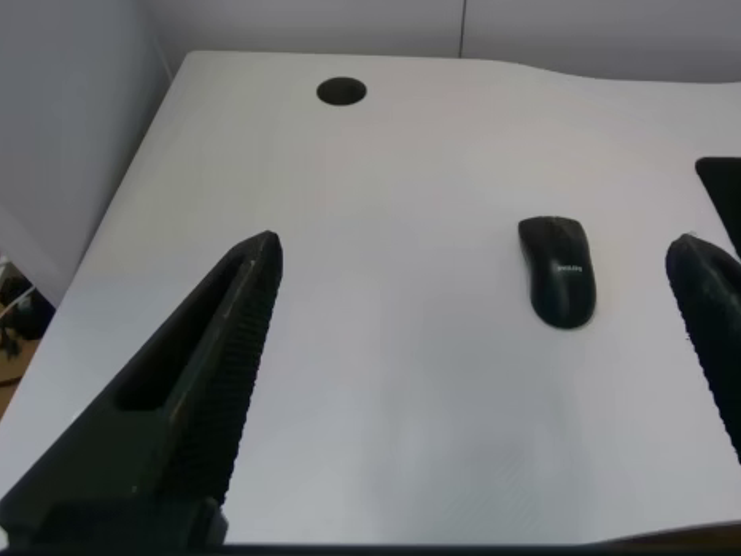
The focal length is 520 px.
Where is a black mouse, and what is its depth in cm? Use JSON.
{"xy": [554, 237], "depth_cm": 44.3}
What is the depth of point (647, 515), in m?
0.34
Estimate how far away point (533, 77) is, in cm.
65.2
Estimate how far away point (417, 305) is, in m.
0.43
